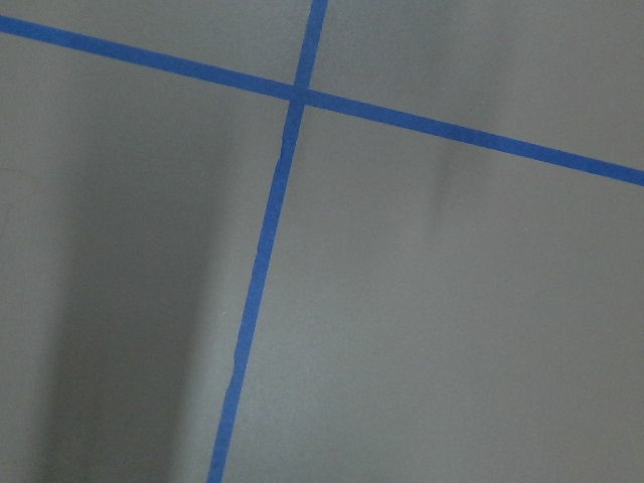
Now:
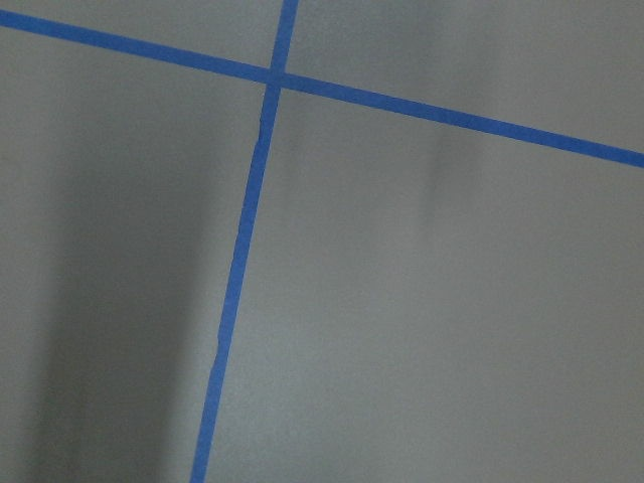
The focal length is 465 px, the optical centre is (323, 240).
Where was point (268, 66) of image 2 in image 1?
[292, 83]
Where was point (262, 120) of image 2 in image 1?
[284, 137]
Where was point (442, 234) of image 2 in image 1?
[459, 253]
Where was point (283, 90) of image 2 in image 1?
[306, 107]
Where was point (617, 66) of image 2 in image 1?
[643, 88]
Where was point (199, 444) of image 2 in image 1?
[218, 447]
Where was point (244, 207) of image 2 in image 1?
[264, 224]
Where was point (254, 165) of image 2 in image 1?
[275, 182]
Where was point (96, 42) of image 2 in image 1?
[117, 55]
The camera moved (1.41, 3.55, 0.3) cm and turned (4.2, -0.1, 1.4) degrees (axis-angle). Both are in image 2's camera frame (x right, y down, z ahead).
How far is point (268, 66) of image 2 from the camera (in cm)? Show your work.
In image 1: (292, 83)
Lens distortion: small
Without the rotation = (292, 83) rotated by (-4.2, 0.1, -1.4) degrees = (290, 121)
Parallax in y = 121 - 66 = 55 px
Pixels from centre = 121 - 240 = -119 px
Depth = (focal length * move down - pixels from centre * move ahead) / parallax = (465 * 3.55 - (-119) * 0.3) / 55 = (1650.75 - (-35.7)) / 55 = 1686.45 / 55 = 30.7 cm
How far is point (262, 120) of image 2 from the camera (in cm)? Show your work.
In image 1: (284, 137)
Lens distortion: small
Without the rotation = (284, 137) rotated by (-4.2, 0.1, -1.4) degrees = (283, 173)
Parallax in y = 173 - 120 = 53 px
Pixels from centre = 173 - 240 = -67 px
Depth = (focal length * move down - pixels from centre * move ahead) / parallax = (465 * 3.55 - (-67) * 0.3) / 53 = (1650.75 - (-20.1)) / 53 = 1670.85 / 53 = 31.5 cm
